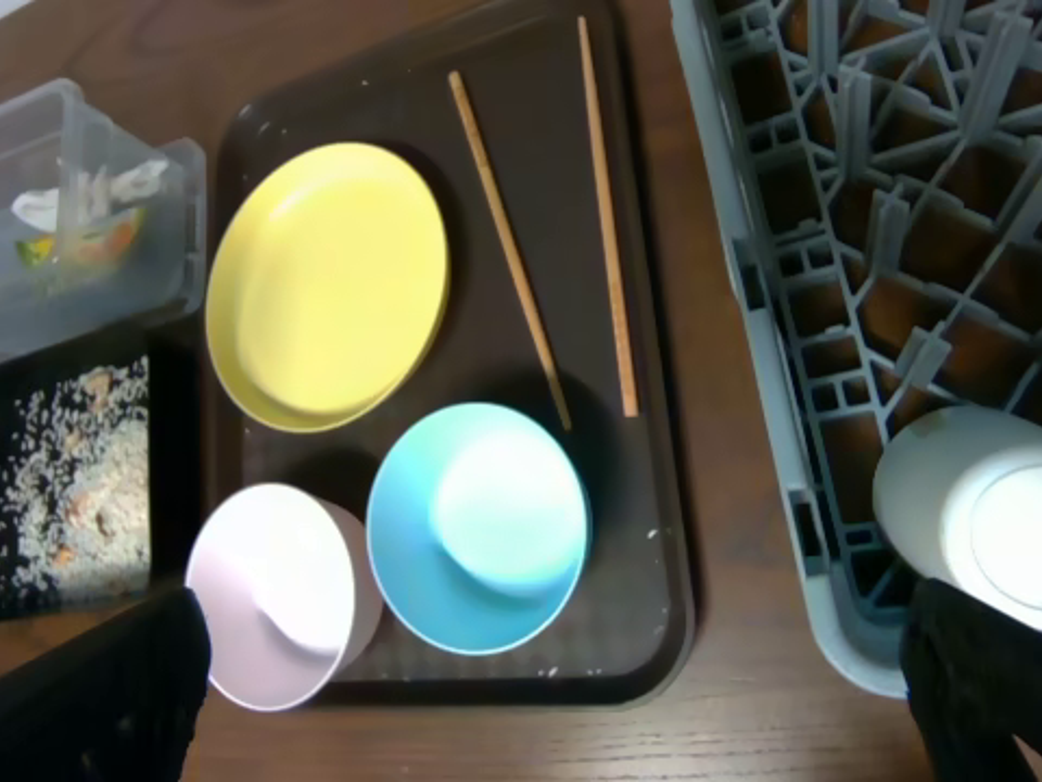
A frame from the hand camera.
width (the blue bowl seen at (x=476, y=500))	11.2 centimeters
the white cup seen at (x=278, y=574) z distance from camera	42.5 centimeters
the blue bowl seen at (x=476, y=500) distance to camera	38.4 centimeters
